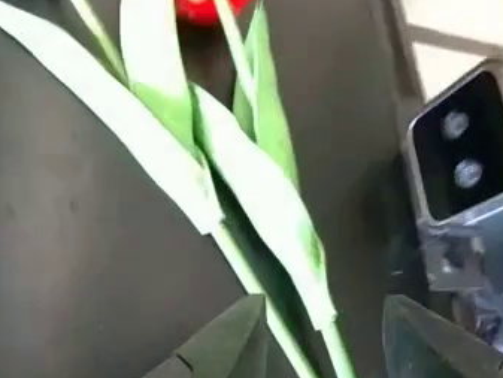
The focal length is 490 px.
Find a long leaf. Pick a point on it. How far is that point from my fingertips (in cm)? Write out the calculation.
Where the fingertips would meet: pixel (331, 320), depth ≈ 11.0 cm
Long leaf: pixel (179, 172), depth ≈ 13.6 cm
Ahead = object depth − fingertip depth = 13.6 − 11.0 = 2.6 cm
Right of the fingertips ≈ -4.0 cm
Down from the fingertips ≈ -3.7 cm
Total distance = √(ahead² + right² + down²) = √(2.6² + (-4.0)² + (-3.7)²) = 6.0 cm
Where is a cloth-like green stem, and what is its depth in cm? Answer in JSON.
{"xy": [226, 241], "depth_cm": 13.8}
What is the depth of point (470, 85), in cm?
15.1
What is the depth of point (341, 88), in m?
0.18
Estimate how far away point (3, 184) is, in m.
0.13
